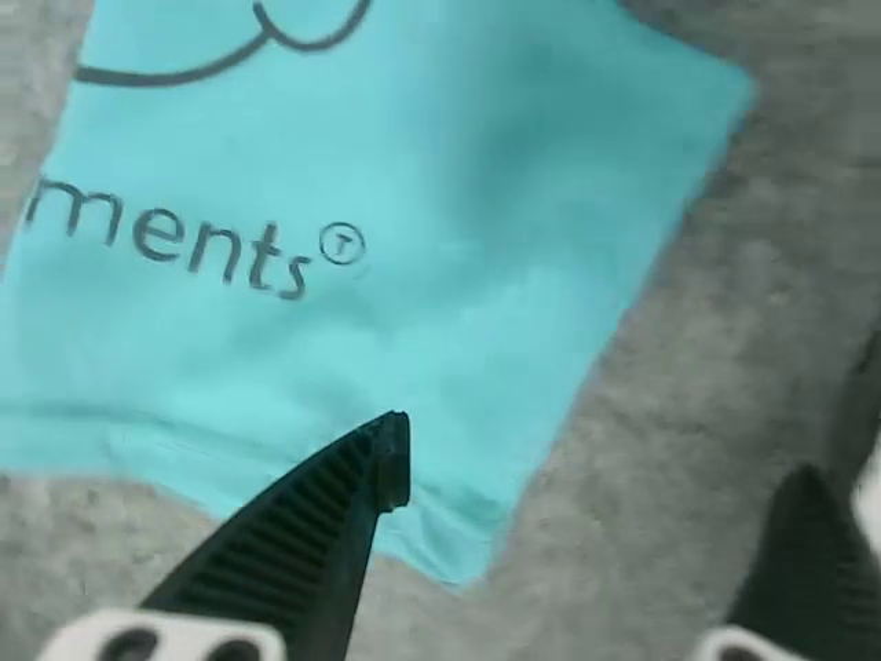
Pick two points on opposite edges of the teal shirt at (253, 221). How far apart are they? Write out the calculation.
Physical size ~ 16.7 cm
Endpoints: (42, 168), (621, 314)
Size in pixels = sqrt((621 - 42)**2 + (314 - 168)**2) = 597 px
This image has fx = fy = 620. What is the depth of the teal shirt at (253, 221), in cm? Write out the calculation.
Depth = focal length * physical size / size in pixels = 620 * 16.7 / 597 = 17.3 cm
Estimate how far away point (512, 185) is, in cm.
16.8
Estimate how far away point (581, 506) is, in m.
0.21
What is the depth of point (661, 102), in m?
0.16
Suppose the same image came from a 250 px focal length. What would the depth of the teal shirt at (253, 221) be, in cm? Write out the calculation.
Depth = focal length * physical size / size in pixels = 250 * 16.7 / 597 = 7.0 cm
